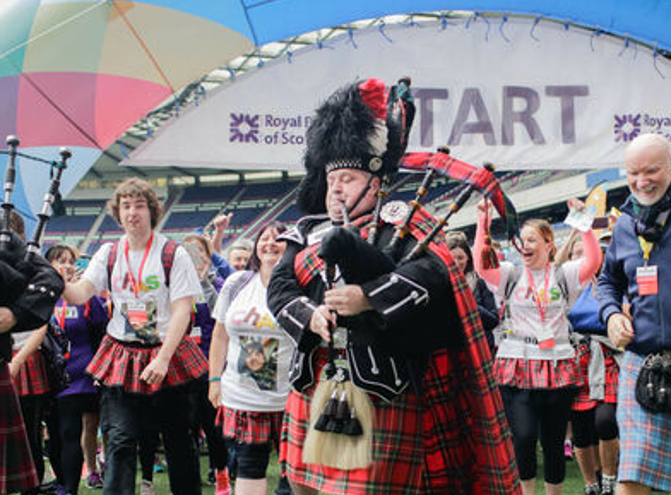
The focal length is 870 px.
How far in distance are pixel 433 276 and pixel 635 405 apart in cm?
93

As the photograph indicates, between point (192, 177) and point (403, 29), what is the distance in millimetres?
27709

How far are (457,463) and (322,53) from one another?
185 inches

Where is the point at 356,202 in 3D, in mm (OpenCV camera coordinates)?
(75, -152, 3034)

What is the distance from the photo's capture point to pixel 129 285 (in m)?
4.56

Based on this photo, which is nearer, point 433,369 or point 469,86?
point 433,369

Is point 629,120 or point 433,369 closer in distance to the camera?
point 433,369

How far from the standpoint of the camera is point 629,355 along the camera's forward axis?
3.15 m

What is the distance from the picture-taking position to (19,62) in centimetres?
573

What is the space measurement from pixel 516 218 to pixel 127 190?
2362mm

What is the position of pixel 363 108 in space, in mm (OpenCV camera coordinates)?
(100, -478, 3060)

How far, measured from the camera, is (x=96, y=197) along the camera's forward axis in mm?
34092

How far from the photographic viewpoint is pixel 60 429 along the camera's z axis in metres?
5.39

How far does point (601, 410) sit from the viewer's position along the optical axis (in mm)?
4823

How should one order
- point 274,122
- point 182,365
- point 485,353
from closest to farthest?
point 485,353 < point 182,365 < point 274,122

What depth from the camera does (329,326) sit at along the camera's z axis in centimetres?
280

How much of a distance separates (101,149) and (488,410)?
391 cm

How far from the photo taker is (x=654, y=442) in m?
3.00

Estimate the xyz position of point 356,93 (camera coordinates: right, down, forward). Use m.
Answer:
(0.08, -0.54, 3.11)

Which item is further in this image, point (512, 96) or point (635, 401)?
point (512, 96)

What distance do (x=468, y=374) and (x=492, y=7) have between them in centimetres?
456

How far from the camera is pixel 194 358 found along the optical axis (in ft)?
15.4

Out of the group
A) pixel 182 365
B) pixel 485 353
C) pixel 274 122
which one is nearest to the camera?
pixel 485 353
